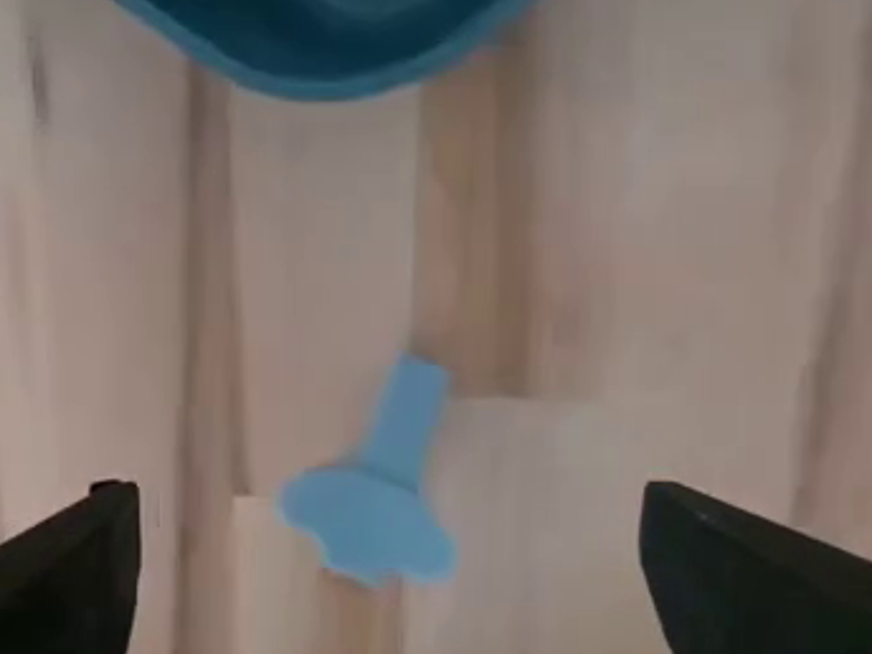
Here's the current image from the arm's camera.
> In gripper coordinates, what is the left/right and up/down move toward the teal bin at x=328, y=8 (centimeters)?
Move the gripper 1.0cm to the left and 7.1cm up.
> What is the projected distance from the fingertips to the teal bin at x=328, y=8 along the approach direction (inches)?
Around 3.8in forward.
